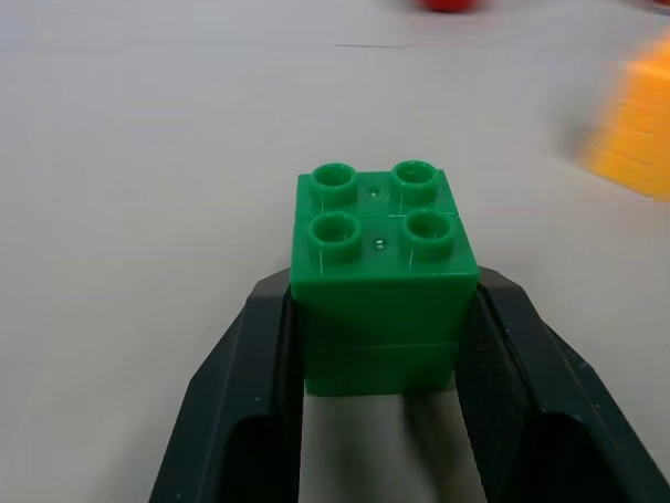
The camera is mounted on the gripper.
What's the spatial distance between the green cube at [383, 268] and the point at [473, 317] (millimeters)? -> 19 millimeters
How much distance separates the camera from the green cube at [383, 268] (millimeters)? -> 76 millimeters
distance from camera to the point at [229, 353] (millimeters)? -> 66 millimeters
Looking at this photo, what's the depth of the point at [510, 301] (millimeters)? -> 73 millimeters
